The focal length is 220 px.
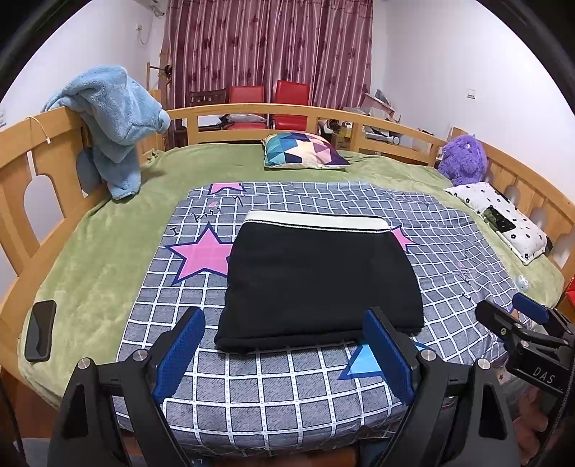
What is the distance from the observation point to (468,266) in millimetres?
459

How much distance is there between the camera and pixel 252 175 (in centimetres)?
79.7

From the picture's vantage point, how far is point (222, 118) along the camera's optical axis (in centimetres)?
175.8

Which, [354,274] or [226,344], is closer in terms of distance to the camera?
[226,344]

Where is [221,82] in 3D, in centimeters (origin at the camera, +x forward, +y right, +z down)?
(179.1, -66.6, -177.7)

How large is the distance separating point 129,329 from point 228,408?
19.7cm

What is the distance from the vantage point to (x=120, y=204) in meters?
0.580

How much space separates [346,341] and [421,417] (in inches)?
10.92

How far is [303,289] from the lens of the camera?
0.327 meters

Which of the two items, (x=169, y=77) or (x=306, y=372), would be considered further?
(x=169, y=77)

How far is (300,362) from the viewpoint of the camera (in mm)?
272

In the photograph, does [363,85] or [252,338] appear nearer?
[252,338]

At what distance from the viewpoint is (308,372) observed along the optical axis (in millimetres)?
261

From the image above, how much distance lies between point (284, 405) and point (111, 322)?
0.987 feet

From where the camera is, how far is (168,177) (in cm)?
76.5

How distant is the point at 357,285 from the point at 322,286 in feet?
0.193

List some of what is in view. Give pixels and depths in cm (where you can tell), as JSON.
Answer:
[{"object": "wooden rail", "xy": [252, 107], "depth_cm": 97.2}, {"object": "patterned cushion", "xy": [306, 150], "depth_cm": 87.2}, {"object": "green-covered bed", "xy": [108, 244], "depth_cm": 42.9}, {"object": "checked grey sheet", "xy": [280, 388], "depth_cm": 24.1}, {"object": "blue plush blanket", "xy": [115, 118], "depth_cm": 41.7}, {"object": "black phone", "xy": [40, 331]}]

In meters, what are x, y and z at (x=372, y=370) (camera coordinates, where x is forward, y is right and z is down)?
(0.261, 0.124, 0.169)
